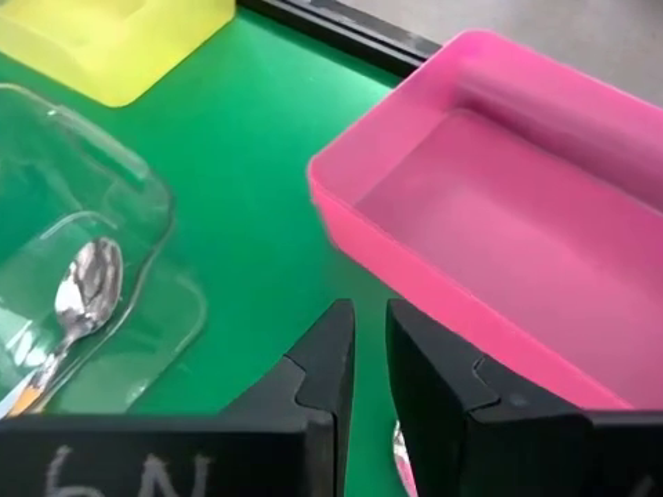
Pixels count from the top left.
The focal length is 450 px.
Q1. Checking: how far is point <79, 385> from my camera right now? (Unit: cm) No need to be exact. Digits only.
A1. 27

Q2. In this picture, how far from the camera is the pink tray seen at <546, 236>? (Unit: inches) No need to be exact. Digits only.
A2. 12

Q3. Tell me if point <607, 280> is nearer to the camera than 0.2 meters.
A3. no

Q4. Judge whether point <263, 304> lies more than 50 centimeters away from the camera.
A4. no

